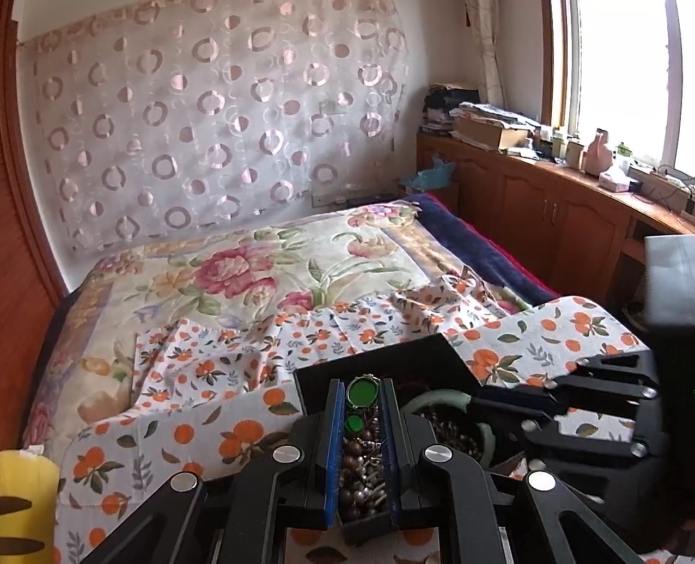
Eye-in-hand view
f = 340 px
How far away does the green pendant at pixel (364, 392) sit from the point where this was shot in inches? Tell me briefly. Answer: 4.9in.
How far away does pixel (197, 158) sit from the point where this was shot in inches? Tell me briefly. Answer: 66.4in.
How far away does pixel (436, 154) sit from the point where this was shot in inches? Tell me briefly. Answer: 77.7in.
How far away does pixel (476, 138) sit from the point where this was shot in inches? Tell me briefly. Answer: 64.4in.
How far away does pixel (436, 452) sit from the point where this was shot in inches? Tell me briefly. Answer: 2.8in.
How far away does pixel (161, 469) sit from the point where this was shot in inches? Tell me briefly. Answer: 8.8in.
